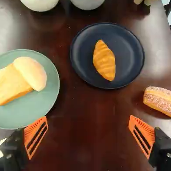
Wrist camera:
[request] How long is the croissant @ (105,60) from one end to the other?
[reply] 12.0 cm.
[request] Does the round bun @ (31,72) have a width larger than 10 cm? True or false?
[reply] False.
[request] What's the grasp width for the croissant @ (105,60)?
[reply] 7.0 cm.
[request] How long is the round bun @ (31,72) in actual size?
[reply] 10.7 cm.
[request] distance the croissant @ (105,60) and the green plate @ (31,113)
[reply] 27.5 cm.
